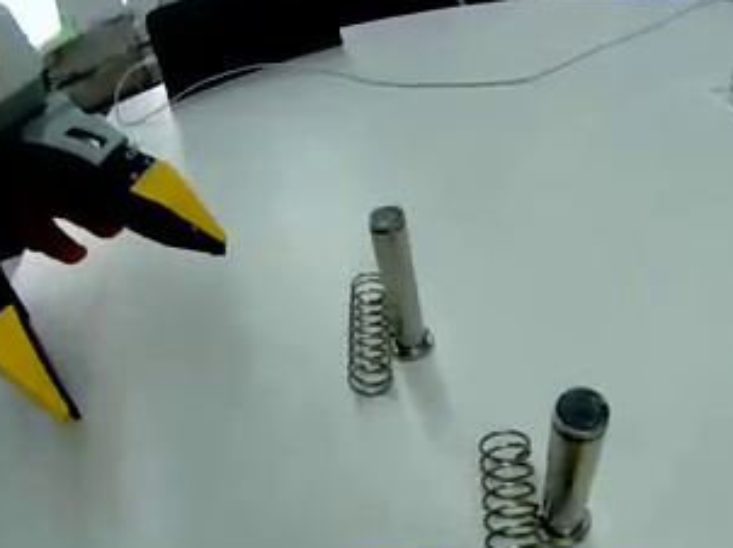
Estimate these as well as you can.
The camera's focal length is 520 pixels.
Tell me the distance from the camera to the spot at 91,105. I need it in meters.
~4.005 meters
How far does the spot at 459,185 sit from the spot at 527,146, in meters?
~0.060 meters
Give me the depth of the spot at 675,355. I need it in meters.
~0.157 meters
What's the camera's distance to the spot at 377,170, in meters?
~0.305 meters
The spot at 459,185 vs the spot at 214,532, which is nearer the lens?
the spot at 214,532
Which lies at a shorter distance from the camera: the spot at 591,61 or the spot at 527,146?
the spot at 527,146
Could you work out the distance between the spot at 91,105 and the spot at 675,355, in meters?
~4.946 meters
